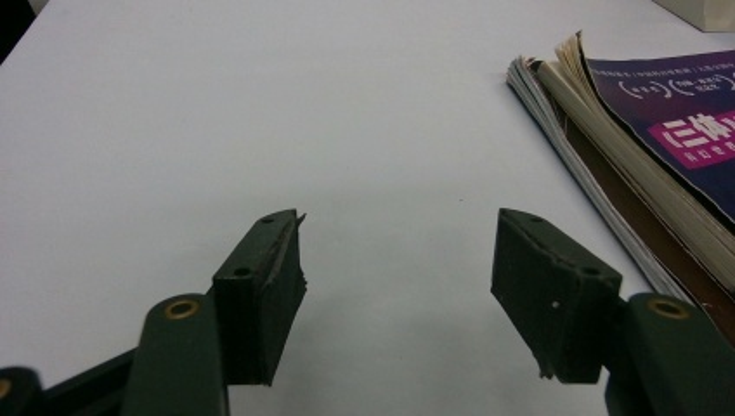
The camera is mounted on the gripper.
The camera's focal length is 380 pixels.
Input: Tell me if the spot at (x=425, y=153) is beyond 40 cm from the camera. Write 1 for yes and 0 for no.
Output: 0
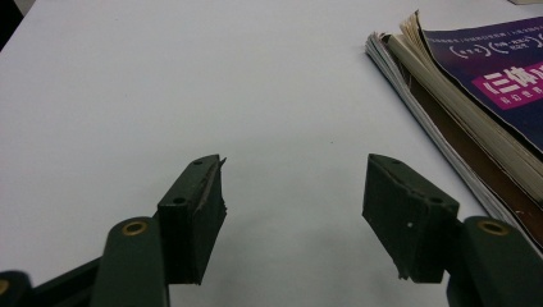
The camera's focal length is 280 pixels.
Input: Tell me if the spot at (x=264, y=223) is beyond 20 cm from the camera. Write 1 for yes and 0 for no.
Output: 0
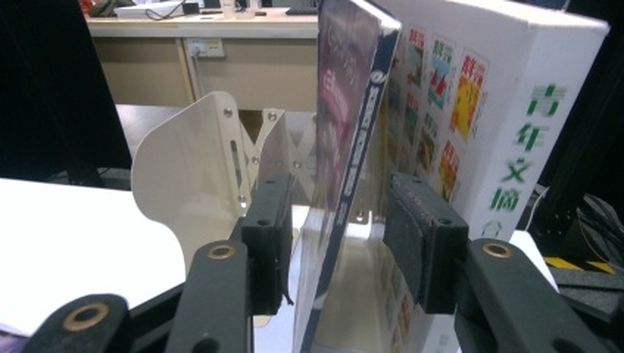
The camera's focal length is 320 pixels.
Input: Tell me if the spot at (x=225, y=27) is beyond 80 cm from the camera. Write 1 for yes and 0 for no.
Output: 1
